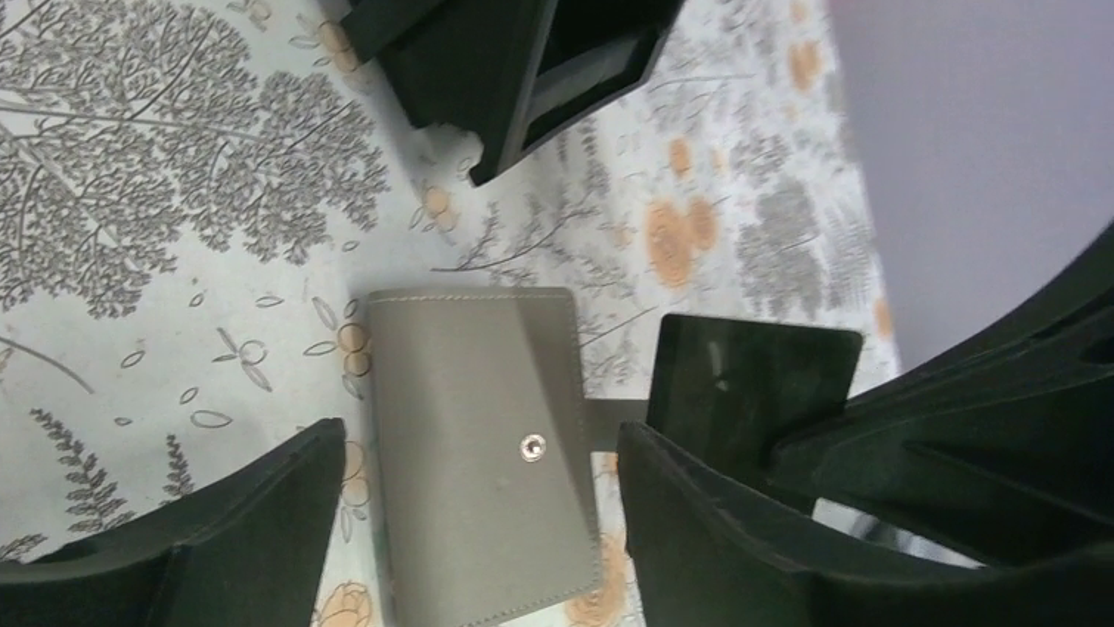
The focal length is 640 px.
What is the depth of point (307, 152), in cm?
18.8
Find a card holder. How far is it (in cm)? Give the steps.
Location: (477, 388)
Edge pixels: (466, 290), (501, 622)
Apparent size = √((501 - 466)² + (622 - 290)²) = 334 px
Physical size ≈ 10.2 cm
Depth = focal length × physical size / apparent size = 640 × 10.2 / 334 = 19.5 cm
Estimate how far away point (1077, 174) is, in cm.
52.8
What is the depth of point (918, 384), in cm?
17.2
